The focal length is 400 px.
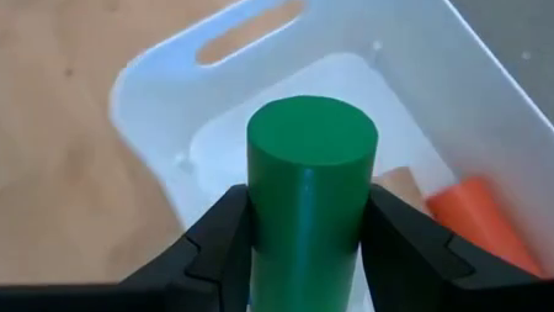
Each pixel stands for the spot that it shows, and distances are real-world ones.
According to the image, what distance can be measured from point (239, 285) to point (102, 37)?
22.3 cm

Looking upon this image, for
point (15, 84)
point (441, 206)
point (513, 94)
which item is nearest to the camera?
point (513, 94)

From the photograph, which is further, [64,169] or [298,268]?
[64,169]

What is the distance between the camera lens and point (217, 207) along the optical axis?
0.295ft

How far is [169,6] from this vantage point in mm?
253

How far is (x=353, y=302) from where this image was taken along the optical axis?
7.99 inches

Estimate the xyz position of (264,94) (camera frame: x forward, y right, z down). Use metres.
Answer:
(0.230, -0.008, -0.036)

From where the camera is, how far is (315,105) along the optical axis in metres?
0.095

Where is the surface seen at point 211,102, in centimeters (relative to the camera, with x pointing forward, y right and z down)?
(21.4, -3.6, -2.9)

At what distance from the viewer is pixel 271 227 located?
0.088 meters

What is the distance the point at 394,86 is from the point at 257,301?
6.23 inches

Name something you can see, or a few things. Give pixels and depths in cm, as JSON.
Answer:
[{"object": "green cylinder", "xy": [312, 206], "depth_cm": 8.2}]

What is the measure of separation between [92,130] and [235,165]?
0.301 ft

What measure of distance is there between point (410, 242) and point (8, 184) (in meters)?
0.242

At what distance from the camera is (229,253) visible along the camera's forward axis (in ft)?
0.233

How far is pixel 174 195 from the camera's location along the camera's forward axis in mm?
168

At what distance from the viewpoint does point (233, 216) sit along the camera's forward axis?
8.5cm

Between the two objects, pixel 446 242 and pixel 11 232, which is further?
pixel 11 232
